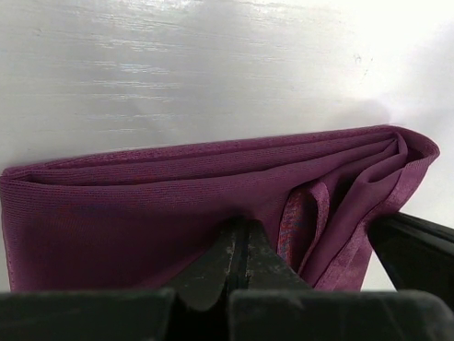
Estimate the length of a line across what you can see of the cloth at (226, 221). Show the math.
Physical size ≈ 14.2 cm
Opposite edges: (5, 243), (403, 204)
Size in the image = √((403 - 5)² + (243 - 204)²) = 400 px
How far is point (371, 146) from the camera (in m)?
0.168
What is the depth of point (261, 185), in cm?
13.7
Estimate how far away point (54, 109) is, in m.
0.094
